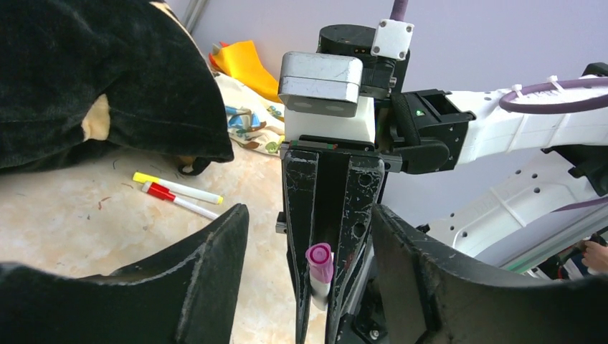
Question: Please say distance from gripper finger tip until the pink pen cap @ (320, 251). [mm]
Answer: 20 millimetres

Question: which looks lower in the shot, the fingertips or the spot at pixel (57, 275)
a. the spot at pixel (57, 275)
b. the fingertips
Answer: a

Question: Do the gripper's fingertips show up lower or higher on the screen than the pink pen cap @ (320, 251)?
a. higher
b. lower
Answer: a

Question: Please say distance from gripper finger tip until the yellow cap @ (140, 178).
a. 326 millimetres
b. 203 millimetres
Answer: a

